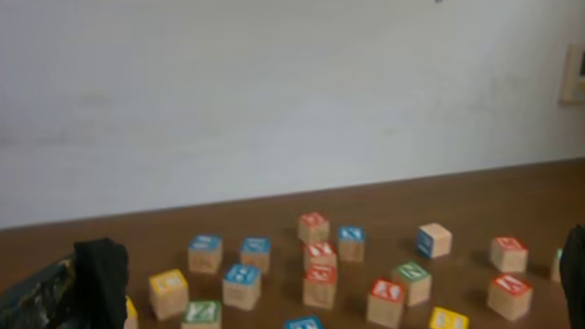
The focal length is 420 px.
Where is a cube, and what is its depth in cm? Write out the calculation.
Location: (511, 291)
Edge pixels: (490, 287), (529, 307)
Size in the image = √((529 − 490)² + (307 − 287)²) = 44 px
True size ≈ 4.5 cm
Depth = focal length × true size / size in the image = 420 × 4.5 / 44 = 43.0 cm
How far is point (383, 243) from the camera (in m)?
0.562
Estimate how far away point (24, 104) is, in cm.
51.4
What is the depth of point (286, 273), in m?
0.487
